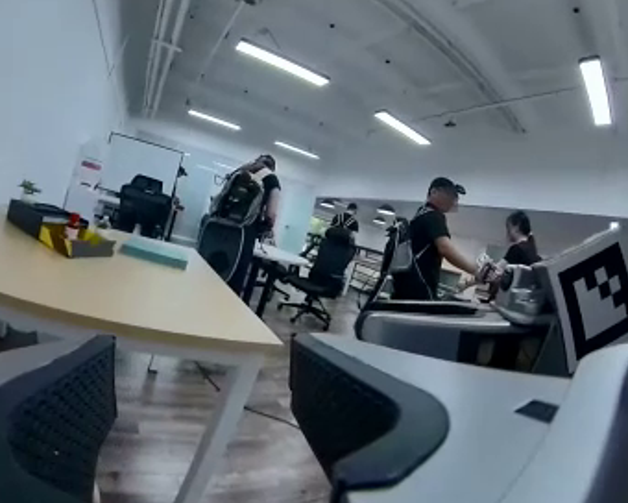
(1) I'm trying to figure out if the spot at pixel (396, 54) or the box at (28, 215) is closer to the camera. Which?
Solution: The box at (28, 215).
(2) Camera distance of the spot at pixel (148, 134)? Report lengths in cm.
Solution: 443.4 centimeters.
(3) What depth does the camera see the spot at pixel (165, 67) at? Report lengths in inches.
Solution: 121.4 inches.
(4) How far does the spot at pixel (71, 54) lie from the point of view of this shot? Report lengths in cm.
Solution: 100.2 centimeters.
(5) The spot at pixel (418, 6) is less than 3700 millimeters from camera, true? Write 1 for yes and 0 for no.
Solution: 1
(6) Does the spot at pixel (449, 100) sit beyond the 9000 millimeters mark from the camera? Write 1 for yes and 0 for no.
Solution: 0
